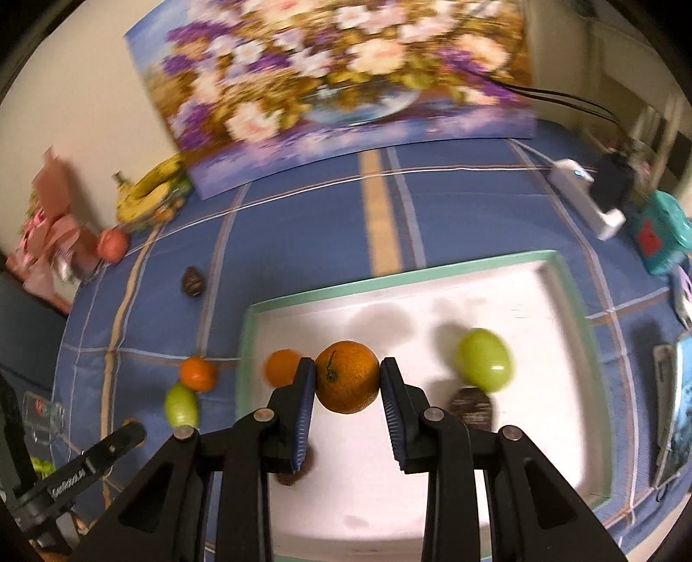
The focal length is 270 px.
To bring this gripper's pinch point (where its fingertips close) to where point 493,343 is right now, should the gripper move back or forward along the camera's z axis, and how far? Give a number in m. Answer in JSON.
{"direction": "forward", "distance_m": 0.025}

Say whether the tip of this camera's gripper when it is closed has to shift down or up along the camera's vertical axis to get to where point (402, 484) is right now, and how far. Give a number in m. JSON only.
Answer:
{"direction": "down", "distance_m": 0.100}

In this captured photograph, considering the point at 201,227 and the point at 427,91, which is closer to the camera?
the point at 427,91

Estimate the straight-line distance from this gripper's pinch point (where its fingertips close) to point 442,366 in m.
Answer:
0.097

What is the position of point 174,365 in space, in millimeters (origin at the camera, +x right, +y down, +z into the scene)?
(-197, 79, 254)

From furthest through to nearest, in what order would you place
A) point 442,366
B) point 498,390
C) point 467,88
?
point 467,88, point 442,366, point 498,390

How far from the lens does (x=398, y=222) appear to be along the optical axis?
0.258m

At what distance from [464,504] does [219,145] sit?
1.504 ft

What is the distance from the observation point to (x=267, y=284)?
269 millimetres

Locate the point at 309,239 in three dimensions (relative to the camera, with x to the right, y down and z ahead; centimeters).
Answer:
(-3.8, -6.2, 28.0)

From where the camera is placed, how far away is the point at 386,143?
33.2cm

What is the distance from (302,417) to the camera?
74 mm

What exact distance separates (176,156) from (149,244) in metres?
0.172

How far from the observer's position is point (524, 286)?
198 millimetres

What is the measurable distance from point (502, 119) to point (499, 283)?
27.7 centimetres

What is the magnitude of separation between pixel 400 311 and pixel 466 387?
0.083 meters

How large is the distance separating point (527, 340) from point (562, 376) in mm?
46

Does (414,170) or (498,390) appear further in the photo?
(414,170)

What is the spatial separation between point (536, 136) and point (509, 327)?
35.5cm

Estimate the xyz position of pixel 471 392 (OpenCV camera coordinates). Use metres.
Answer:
(0.083, 0.063, 0.151)

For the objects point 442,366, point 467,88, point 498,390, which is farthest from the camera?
point 467,88

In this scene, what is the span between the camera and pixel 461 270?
201mm

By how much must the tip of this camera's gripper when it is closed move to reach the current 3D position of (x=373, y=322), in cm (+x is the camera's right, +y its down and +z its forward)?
(2.2, -1.5, 9.2)

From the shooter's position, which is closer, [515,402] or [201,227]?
[515,402]

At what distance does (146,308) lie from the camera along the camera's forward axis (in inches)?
12.29

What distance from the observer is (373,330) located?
0.217 meters

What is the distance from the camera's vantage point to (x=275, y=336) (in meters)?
0.237
